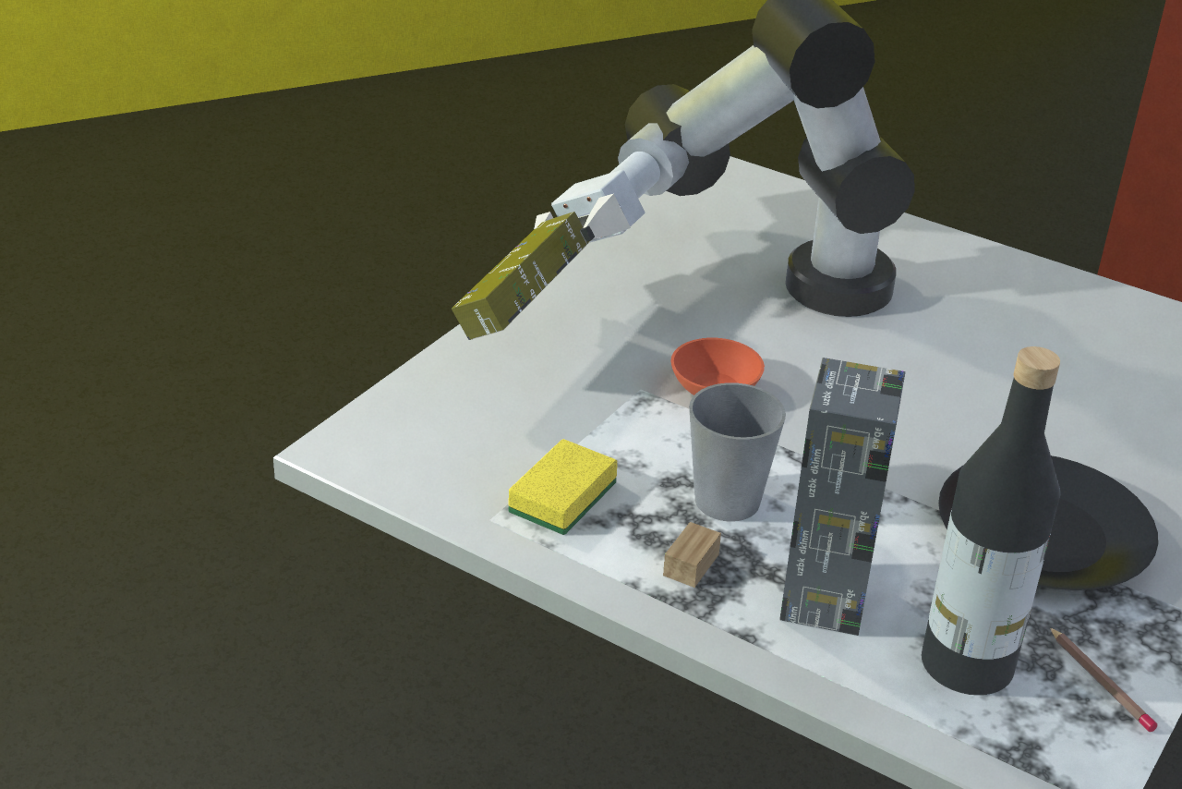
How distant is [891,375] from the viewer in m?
1.306

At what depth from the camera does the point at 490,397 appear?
164.2 cm

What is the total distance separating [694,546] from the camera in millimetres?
1427

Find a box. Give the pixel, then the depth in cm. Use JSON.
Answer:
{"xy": [840, 493], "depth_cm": 130.2}

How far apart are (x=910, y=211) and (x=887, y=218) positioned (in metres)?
2.159

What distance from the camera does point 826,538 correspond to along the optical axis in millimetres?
1331

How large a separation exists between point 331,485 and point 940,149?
9.511 feet

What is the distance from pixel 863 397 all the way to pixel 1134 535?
364 millimetres

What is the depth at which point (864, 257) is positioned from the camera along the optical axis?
1.777m

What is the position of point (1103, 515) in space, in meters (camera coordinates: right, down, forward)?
(0.470, 0.110, 1.513)

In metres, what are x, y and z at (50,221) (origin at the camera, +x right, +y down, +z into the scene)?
(-1.192, -0.382, 3.646)

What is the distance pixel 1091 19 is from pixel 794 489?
12.246 ft

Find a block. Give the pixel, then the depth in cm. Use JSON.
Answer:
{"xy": [692, 554], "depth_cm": 141.8}

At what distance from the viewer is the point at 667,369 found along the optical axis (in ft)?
5.561

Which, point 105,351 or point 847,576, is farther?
point 105,351

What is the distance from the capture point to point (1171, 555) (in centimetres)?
148.3

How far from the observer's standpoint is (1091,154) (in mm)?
4117

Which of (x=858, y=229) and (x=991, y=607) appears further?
(x=858, y=229)

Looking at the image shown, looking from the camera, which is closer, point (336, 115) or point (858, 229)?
point (858, 229)
